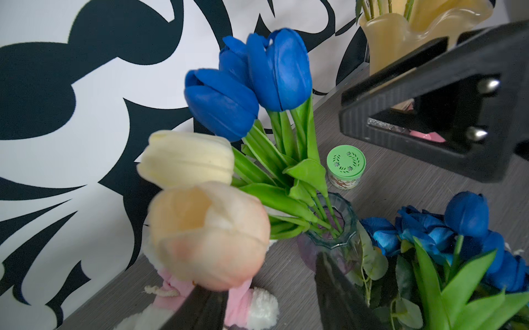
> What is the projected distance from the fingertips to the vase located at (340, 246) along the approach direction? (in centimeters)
7.4 cm
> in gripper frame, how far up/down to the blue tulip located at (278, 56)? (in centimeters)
up by 8.9 cm
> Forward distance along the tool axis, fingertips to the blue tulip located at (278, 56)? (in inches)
1.6 in
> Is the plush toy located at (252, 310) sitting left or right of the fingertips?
left
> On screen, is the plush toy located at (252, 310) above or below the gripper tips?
below
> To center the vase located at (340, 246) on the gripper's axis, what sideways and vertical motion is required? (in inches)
right by 3.0 in, down by 3.1 in
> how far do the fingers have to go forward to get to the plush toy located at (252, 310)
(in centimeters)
7.8 cm
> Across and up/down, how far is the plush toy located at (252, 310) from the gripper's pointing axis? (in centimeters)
left by 2.4 cm, down by 20.4 cm
